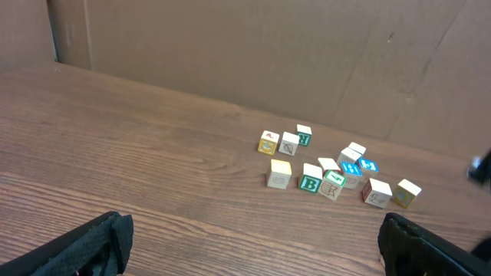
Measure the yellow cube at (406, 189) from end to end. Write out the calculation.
True size ≈ 4.0 cm
Edges: (397, 202), (412, 183)
Apparent size = √((412 − 397)² + (202 − 183)²) = 24 px
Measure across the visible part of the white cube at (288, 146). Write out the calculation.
True size ≈ 3.9 cm
Edges: (286, 154), (292, 134)
Apparent size = √((292 − 286)² + (154 − 134)²) = 21 px
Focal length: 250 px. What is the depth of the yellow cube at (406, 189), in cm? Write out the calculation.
Distance from the camera = focal length × true size ÷ apparent size = 250 × 4.0 ÷ 24 = 41.7 cm
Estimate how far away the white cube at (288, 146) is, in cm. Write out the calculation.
Distance from the camera = focal length × true size ÷ apparent size = 250 × 3.9 ÷ 21 = 46.4 cm
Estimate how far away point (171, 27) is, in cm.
59.2
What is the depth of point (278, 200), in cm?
35.9
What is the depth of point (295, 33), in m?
0.55
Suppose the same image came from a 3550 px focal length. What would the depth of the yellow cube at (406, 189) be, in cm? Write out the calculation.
Distance from the camera = focal length × true size ÷ apparent size = 3550 × 4.0 ÷ 24 = 591.7 cm
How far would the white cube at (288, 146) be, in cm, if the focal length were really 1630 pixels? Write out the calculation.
Distance from the camera = focal length × true size ÷ apparent size = 1630 × 3.9 ÷ 21 = 302.7 cm
